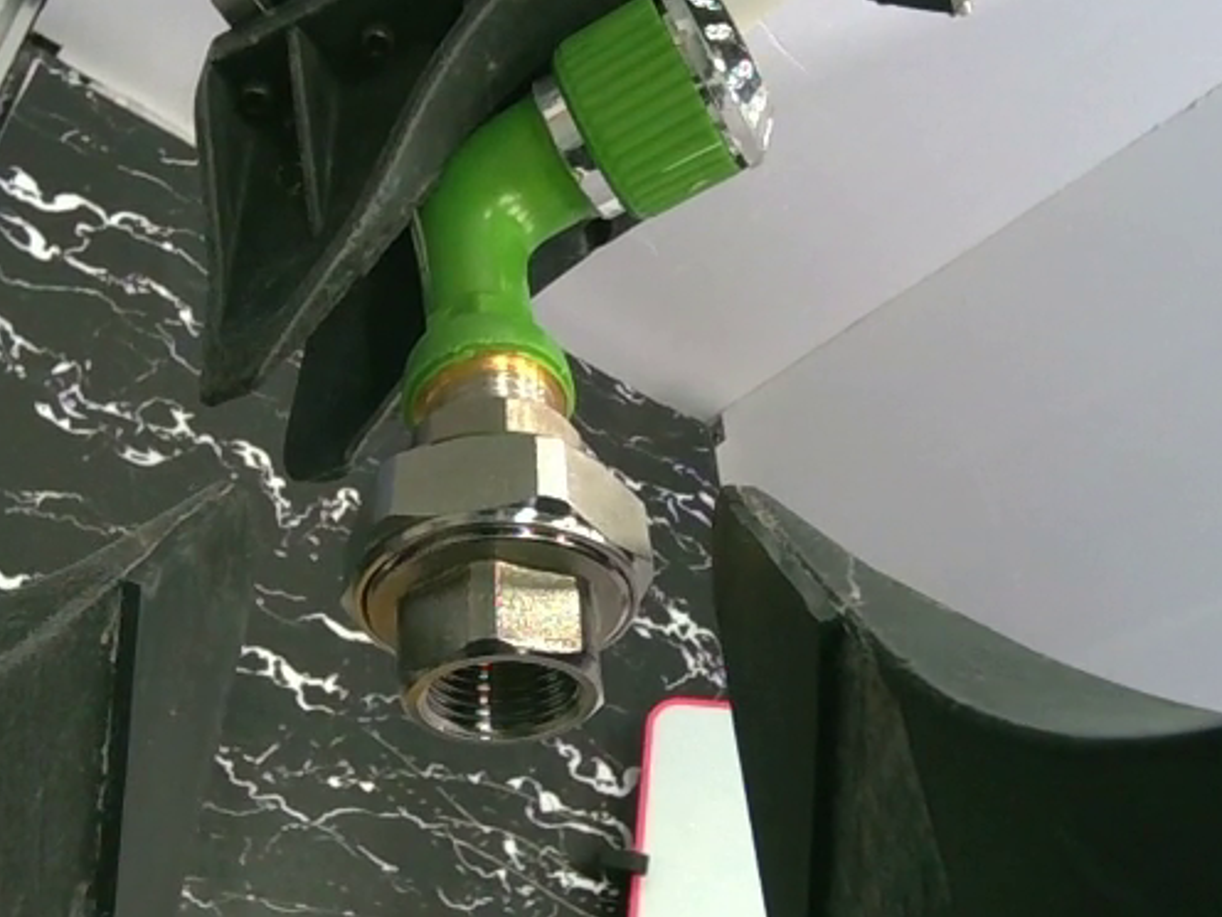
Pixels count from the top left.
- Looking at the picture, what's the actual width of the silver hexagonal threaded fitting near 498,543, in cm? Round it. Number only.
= 4
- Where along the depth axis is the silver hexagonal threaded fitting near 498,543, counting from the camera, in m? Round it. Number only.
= 0.13
